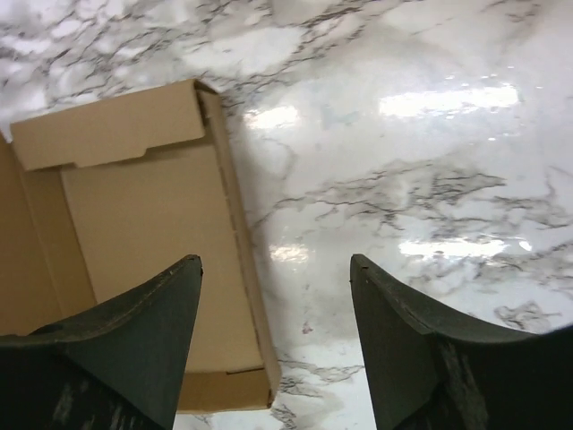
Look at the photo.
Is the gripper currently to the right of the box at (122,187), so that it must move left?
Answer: Yep.
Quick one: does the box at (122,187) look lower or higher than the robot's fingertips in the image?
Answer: Higher.
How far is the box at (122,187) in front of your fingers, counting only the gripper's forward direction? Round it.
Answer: 0.09 m.
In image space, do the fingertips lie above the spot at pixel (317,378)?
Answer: Yep.
